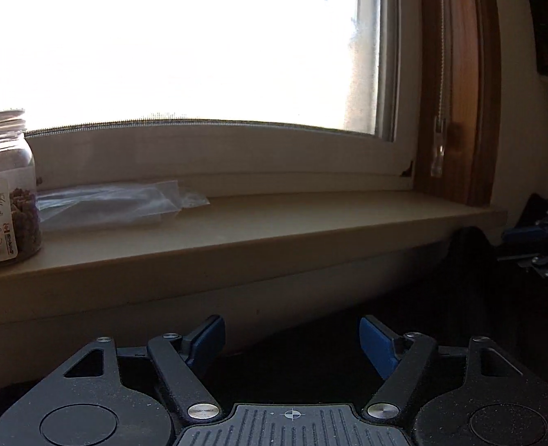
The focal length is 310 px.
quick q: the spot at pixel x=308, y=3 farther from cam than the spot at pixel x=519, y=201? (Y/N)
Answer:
N.
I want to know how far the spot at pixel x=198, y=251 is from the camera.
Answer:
~0.165 m.
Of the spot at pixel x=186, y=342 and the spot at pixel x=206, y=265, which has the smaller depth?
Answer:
The spot at pixel x=186, y=342.
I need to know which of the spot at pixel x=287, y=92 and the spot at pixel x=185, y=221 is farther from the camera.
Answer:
The spot at pixel x=287, y=92.
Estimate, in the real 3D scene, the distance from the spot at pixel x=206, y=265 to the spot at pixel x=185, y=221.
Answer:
~0.051 m.
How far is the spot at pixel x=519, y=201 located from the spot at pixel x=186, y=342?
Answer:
~0.772 m.
